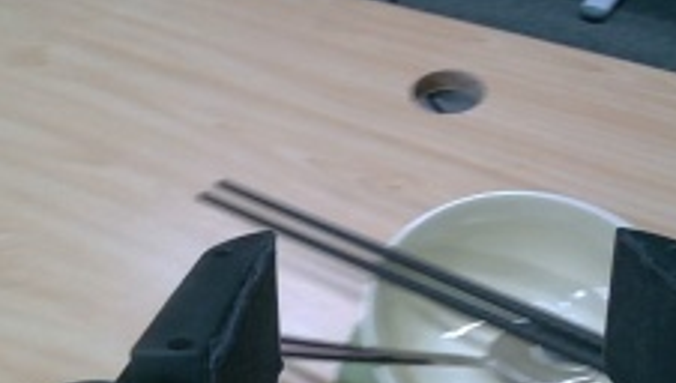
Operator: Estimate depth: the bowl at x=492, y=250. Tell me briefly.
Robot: It's 28.5 cm away.
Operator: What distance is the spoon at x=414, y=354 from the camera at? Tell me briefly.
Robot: It's about 24.1 cm away.
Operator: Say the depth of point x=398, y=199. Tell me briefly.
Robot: It's 38.0 cm away.
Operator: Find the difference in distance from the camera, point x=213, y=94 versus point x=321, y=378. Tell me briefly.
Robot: Around 17.0 cm deeper.
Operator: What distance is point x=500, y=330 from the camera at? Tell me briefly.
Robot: Its depth is about 28.1 cm.
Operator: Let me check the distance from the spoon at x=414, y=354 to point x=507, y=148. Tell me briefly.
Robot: Estimated: 19.7 cm.
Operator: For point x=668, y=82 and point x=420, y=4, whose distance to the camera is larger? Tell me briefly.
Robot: It would be point x=420, y=4.
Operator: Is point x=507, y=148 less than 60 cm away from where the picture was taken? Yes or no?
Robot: Yes
